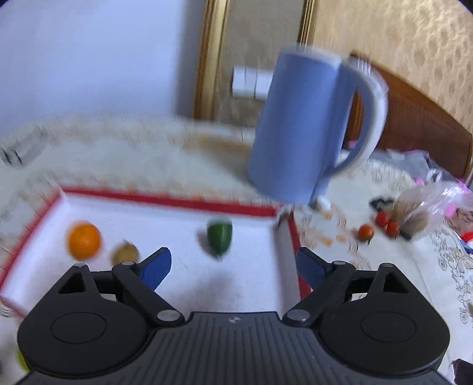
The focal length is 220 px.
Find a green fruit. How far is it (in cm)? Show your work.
Location: (219, 233)
Edges: (219, 222), (219, 256)
Size in the image = 256 - 222 = 34 px
Physical size: about 3.8 cm
Depth = focal length * physical size / size in the image = 220 * 3.8 / 34 = 24.6 cm
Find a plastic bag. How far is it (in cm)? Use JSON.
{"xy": [419, 210], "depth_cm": 26.6}
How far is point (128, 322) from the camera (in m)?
0.049
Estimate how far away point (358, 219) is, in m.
0.342
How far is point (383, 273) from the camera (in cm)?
7.2
